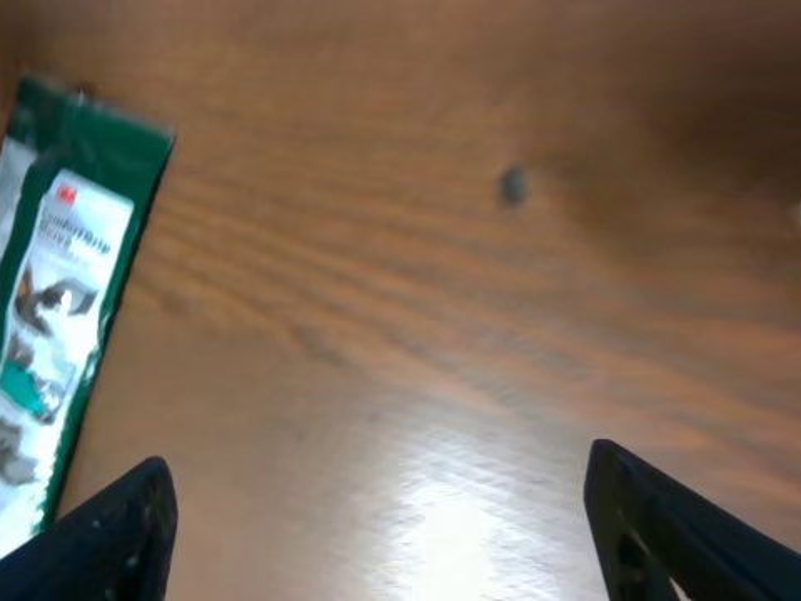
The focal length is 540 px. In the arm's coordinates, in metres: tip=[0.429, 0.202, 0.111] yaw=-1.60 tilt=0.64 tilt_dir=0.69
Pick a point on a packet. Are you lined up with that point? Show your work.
Packet: at (80, 164)
Where the gripper would land, going straight down: (510, 405)
Error right in the picture: about -0.226 m
Error up in the picture: about 0.113 m
Picture right, in the arm's axes = (cos(yaw), sin(yaw)) = (cos(-1.60), sin(-1.60)) = (-0.029, -1.000)
Picture up, in the arm's axes = (-sin(yaw), cos(yaw)) = (1.000, -0.029)
Move = error right * picture right + error up * picture up = -0.226 * (-0.029, -1.000) + 0.113 * (1.000, -0.029) = (0.120, 0.223) m
Goal = tip + move = (0.429, 0.202) + (0.120, 0.223) = (0.549, 0.425) m
Distance to move = sqrt(0.120^2 + 0.223^2) = 0.253 m
Lined up (within 0.02 m)? 0.253 >= 0.02, so no
